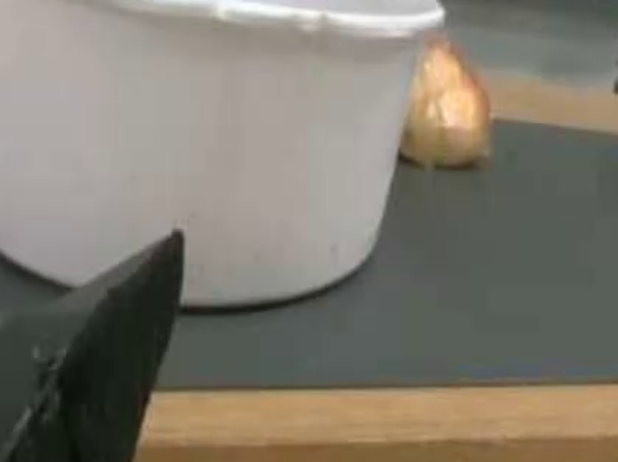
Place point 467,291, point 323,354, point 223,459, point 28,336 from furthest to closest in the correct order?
1. point 467,291
2. point 323,354
3. point 223,459
4. point 28,336

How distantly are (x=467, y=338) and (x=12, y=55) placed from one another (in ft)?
0.64

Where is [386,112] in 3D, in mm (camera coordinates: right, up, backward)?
(34, 38, -304)

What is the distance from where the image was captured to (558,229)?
43.6cm

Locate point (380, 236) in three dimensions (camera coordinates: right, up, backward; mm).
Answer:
(41, -3, -389)

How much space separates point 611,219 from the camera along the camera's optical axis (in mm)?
472

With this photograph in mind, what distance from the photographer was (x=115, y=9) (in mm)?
247

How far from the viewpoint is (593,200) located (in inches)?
19.61

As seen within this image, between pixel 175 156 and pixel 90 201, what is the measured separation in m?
0.04

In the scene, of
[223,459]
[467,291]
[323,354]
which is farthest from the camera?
[467,291]

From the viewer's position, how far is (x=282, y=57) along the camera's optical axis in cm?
26.2

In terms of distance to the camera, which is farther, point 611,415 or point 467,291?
point 467,291

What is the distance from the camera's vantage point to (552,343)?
0.32 metres

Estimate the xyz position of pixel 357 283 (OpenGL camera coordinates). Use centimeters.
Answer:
(2.5, -1.9, -34.0)

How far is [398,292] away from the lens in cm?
33.9

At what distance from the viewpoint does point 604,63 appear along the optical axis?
3.31 m

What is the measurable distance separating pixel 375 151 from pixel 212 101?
0.258ft

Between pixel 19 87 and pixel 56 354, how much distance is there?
0.624 feet

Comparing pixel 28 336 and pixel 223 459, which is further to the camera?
pixel 223 459

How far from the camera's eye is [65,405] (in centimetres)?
9.5

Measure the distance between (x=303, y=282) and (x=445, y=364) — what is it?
6.8 centimetres

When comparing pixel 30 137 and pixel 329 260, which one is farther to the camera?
pixel 329 260

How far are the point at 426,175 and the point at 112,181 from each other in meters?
0.26
